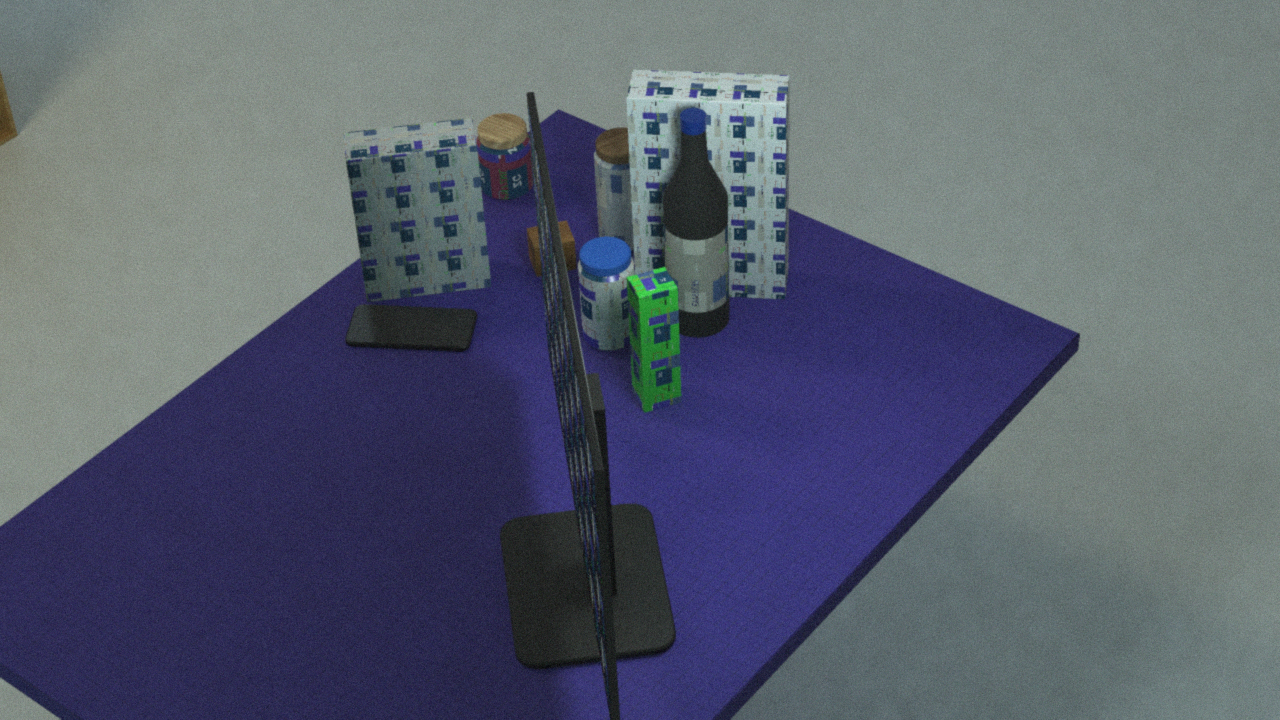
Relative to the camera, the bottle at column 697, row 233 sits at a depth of 8.7 feet.
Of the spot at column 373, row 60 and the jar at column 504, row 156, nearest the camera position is the jar at column 504, row 156.
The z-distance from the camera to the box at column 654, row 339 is 8.5 feet.
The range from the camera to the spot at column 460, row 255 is 9.2 feet.
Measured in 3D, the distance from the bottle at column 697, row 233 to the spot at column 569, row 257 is 0.8 feet.
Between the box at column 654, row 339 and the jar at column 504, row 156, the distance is 1.5 feet.
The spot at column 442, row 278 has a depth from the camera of 9.3 feet.
